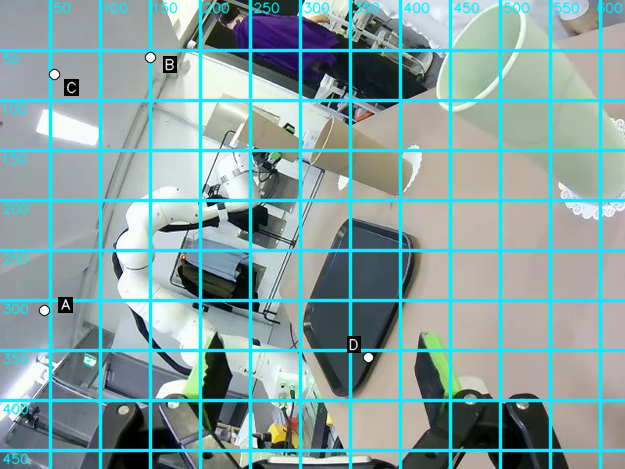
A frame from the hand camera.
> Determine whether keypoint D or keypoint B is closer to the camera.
Keypoint D.
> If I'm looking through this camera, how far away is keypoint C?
1.76 meters.
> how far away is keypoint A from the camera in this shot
2.81 meters.
